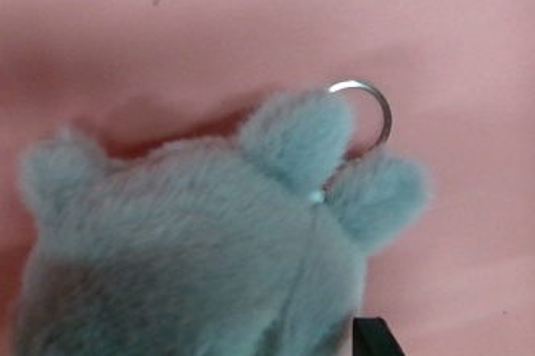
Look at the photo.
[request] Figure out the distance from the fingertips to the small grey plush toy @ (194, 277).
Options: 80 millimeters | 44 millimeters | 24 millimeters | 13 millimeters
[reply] 44 millimeters
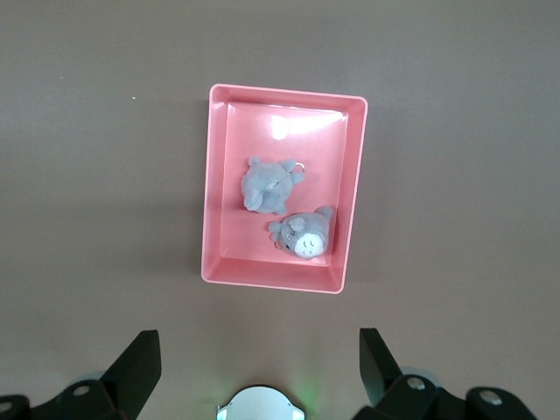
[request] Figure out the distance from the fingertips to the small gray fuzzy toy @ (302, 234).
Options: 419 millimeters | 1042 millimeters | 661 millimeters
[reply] 419 millimeters
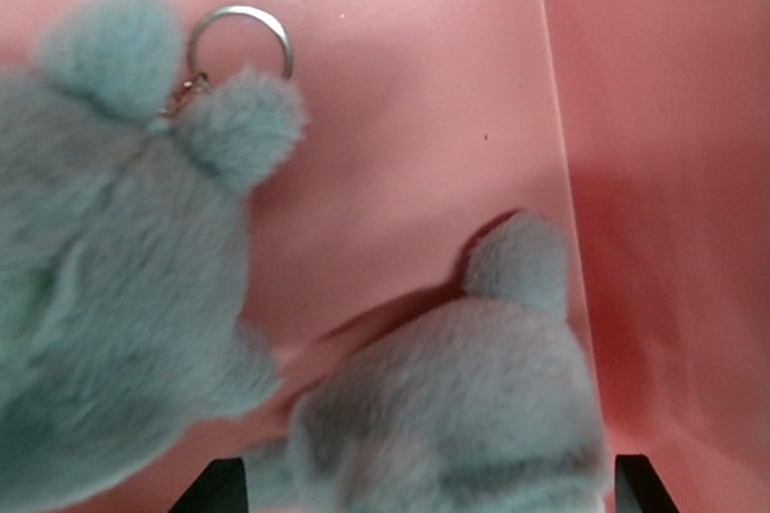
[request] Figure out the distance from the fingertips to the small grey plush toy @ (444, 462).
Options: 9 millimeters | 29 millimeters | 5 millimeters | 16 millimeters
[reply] 29 millimeters
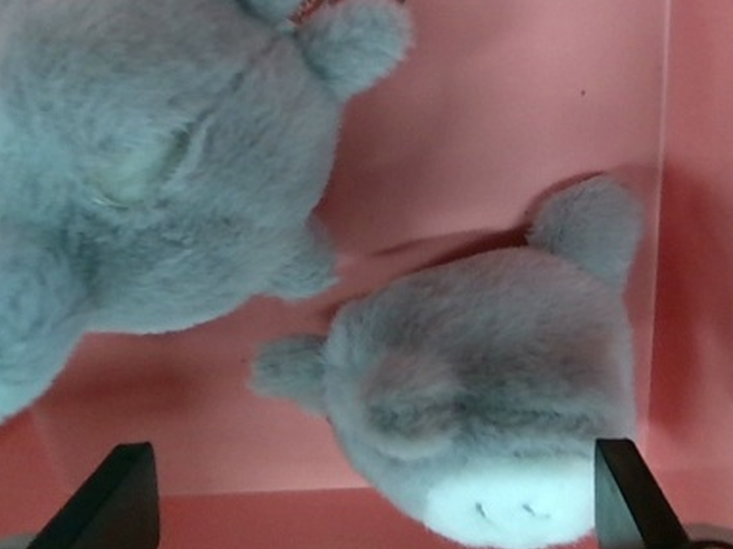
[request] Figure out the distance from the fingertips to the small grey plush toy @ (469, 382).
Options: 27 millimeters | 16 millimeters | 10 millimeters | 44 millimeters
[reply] 27 millimeters
